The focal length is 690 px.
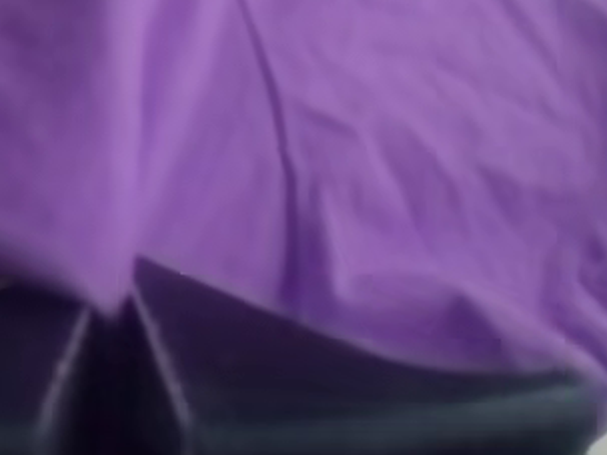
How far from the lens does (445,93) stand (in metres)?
0.216

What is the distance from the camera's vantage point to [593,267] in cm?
24.1

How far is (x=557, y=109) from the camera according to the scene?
0.240 meters

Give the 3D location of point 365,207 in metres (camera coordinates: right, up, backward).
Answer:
(0.018, 0.005, -0.199)

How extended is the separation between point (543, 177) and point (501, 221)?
0.087 feet

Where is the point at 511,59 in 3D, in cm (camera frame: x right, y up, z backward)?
(7.5, 5.5, -23.1)

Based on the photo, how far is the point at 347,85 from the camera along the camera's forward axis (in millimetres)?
199

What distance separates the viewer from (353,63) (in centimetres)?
20.1

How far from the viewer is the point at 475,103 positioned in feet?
0.728

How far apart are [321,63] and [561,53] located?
10.7 cm

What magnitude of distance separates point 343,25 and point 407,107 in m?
0.032

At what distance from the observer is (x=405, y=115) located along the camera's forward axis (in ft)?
0.681

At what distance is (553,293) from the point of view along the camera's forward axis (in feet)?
0.755

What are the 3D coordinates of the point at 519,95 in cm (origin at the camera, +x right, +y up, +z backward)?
(7.8, 4.2, -23.2)

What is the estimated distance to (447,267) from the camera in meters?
0.210
